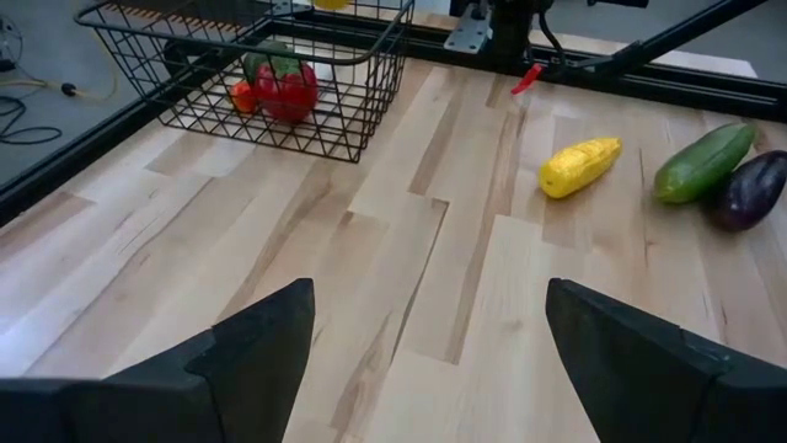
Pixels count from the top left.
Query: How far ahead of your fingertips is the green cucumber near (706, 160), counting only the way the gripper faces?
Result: approximately 278 millimetres
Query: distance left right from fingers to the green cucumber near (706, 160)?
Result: right by 283 millimetres
